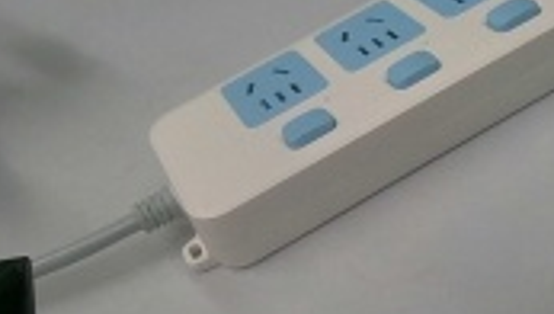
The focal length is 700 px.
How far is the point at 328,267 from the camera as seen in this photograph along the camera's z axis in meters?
0.23

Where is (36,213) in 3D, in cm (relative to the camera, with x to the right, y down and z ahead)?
(-10.7, 2.6, 31.3)

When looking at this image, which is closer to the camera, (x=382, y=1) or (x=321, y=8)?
(x=382, y=1)

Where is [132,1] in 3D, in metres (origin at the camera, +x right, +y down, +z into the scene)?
(-0.088, -0.094, 0.440)

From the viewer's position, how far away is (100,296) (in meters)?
0.26

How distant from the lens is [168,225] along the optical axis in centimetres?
27.6

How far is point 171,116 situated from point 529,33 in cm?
13.6

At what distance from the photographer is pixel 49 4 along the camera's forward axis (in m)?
0.48

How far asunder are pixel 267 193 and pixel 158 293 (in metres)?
0.06

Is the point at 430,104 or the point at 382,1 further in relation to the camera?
the point at 382,1

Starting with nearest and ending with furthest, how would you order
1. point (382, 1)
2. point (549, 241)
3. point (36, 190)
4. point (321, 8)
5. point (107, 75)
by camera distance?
point (549, 241), point (382, 1), point (36, 190), point (321, 8), point (107, 75)

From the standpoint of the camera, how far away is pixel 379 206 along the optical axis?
246 mm

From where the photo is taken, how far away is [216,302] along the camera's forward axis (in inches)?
9.38

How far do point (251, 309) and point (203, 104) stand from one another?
3.40 inches

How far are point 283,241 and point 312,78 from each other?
6.3cm

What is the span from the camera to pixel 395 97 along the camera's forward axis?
0.24 meters

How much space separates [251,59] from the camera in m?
0.34

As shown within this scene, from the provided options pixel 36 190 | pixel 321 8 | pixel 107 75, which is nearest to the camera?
pixel 36 190

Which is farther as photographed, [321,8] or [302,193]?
[321,8]

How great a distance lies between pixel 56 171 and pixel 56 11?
0.579 ft

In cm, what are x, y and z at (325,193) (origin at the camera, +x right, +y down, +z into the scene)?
(1.7, 1.3, 23.9)

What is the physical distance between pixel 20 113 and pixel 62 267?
15.5cm

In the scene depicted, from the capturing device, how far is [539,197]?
22.5 centimetres
